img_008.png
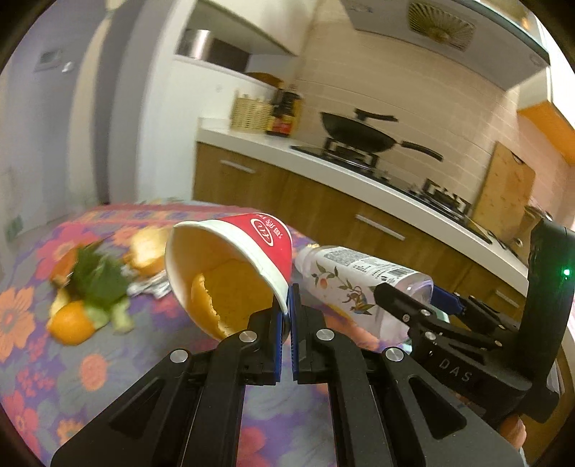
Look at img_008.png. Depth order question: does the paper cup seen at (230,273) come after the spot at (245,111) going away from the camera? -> Nope
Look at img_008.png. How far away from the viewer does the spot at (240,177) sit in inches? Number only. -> 27.3
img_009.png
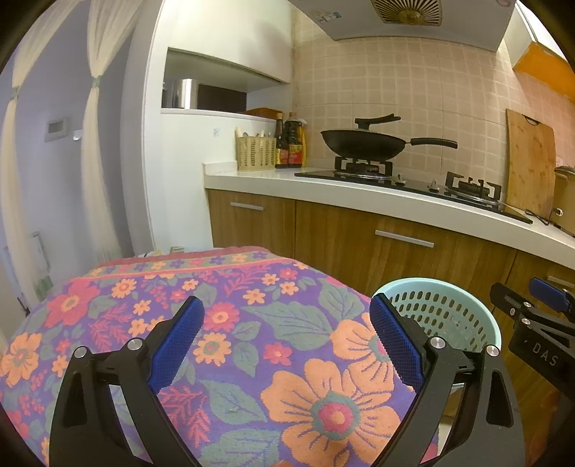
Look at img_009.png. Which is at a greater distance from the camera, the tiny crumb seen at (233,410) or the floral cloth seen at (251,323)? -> floral cloth
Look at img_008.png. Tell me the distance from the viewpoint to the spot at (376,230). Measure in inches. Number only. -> 21.8
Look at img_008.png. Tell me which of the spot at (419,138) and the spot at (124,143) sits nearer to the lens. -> spot at (124,143)
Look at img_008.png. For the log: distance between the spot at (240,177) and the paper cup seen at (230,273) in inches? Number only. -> 24.1
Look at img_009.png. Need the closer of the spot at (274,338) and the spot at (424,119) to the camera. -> spot at (274,338)
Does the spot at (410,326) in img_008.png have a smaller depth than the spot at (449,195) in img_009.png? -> Yep
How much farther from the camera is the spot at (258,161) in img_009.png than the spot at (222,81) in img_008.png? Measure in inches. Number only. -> 8.2
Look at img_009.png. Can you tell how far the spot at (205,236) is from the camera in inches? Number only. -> 32.8
